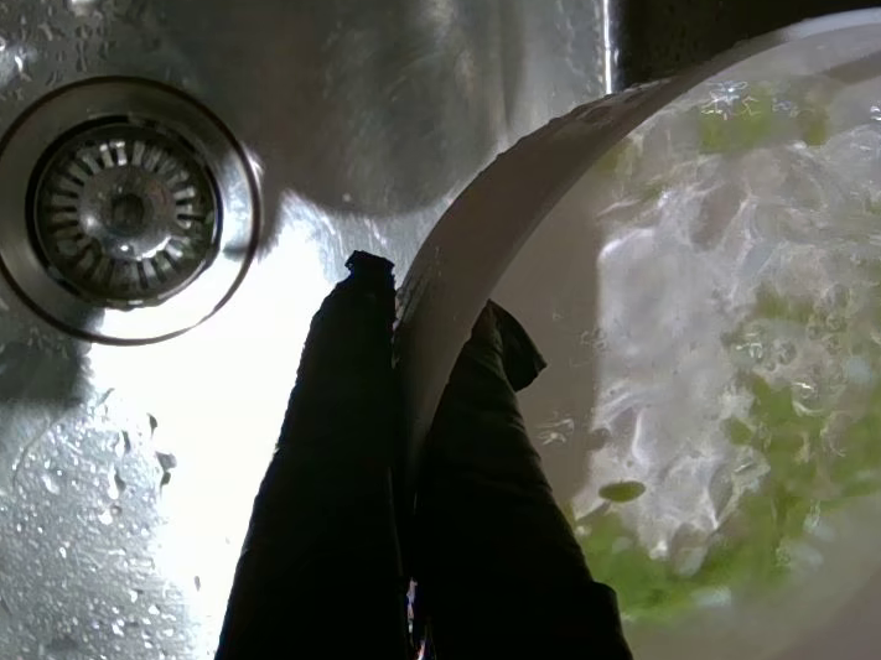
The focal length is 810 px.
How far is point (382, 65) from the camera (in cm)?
37.5
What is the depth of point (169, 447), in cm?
40.8
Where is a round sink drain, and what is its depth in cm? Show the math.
Position in the image: (119, 191)
Endpoints: (121, 79), (121, 342)
Apparent size = 342 - 79 = 263 px
Actual size: about 12.0 cm
Depth = focal length * actual size / apparent size = 810 * 12.0 / 263 = 37.0 cm
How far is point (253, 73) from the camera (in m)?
0.365
